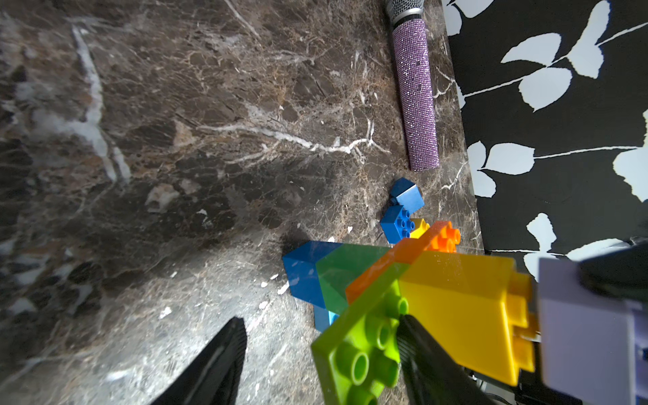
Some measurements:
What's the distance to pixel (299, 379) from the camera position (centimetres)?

17.9 centimetres

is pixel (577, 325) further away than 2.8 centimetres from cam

yes

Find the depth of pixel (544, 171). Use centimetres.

51.7 centimetres

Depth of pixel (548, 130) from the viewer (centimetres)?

49.5 centimetres

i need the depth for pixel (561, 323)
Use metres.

0.072 metres

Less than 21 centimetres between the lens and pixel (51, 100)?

yes

